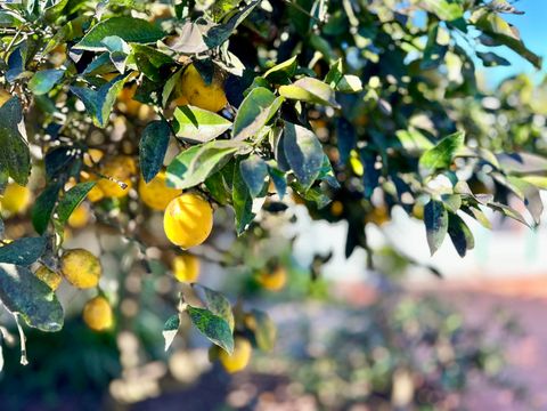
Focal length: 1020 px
The photo places the green leaf located at (120, 31) at a depth of 1176 mm.
Measured from the camera, the yellow fruit in shade located at (188, 220) is 1251 mm away.
In this image, the depth of the spot at (27, 254) is roughly 1166 mm.
The photo places the spot at (299, 93) at a depth of 1116 mm.
